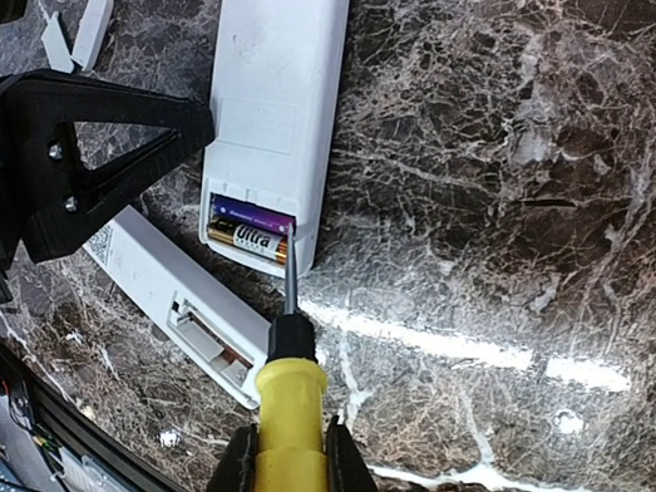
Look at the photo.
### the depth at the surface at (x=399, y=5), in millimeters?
The depth is 139 millimeters.

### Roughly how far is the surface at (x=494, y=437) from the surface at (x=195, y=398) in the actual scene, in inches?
6.5 inches

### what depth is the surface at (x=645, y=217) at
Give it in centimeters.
Roughly 11.6 centimeters from the viewpoint.

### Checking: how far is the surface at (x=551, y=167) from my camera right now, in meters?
0.128 meters.

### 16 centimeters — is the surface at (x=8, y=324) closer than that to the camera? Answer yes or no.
No.

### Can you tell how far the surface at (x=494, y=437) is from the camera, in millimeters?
Close to 154 millimeters.

